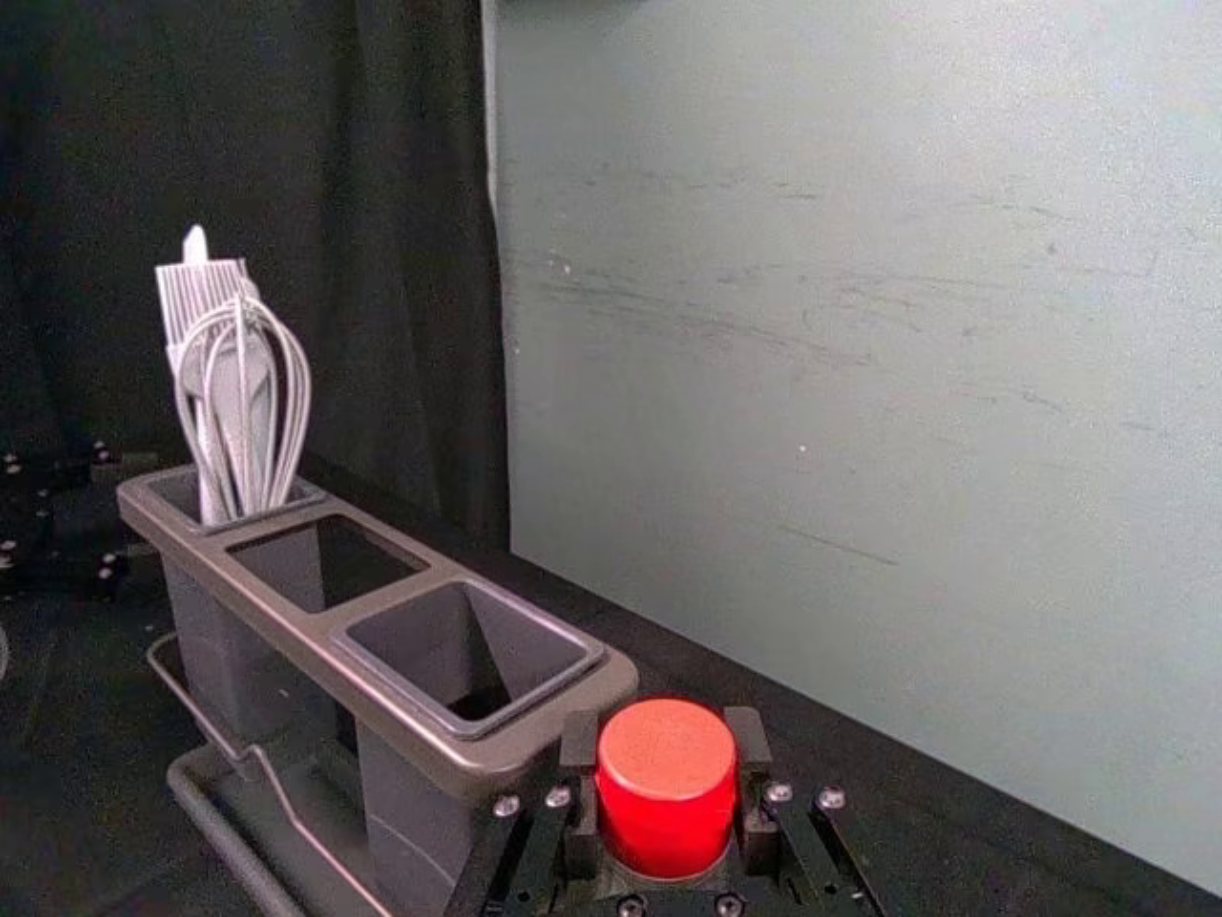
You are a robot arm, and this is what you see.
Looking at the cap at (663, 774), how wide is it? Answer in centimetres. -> 2.5
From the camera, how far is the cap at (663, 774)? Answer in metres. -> 0.137
